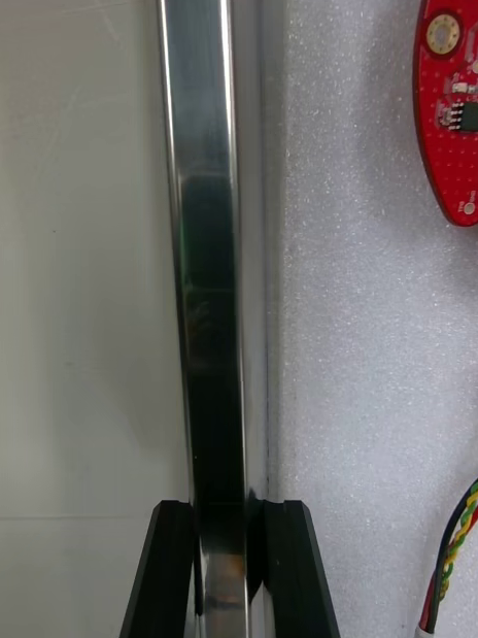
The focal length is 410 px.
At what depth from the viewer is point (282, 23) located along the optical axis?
8.4 cm

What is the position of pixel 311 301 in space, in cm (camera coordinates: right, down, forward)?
(1.7, -0.4, 9.8)

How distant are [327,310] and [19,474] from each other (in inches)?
3.93

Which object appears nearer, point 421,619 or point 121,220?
point 121,220

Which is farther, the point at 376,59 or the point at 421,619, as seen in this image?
the point at 421,619

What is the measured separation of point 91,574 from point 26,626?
32 mm

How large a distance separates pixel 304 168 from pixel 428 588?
4.94 inches

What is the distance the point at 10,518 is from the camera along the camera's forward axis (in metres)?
0.12

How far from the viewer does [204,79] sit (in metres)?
0.07

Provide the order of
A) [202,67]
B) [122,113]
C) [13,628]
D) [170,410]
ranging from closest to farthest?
[202,67] → [122,113] → [170,410] → [13,628]

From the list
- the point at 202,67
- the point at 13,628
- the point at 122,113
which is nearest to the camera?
the point at 202,67

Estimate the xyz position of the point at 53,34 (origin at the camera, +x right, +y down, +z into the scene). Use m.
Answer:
(-0.040, -0.062, 0.086)

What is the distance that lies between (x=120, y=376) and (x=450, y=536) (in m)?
0.10

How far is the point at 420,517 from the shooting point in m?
0.12

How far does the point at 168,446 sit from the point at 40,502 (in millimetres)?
44

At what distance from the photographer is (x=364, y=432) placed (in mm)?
107

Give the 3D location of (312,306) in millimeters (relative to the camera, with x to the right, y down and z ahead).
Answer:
(18, -3, 100)

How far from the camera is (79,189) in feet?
0.31

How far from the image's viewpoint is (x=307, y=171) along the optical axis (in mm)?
91

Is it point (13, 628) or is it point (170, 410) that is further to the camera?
point (13, 628)

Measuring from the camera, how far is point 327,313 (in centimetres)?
10.0

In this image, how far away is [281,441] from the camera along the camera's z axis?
0.11 meters

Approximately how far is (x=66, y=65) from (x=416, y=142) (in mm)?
79
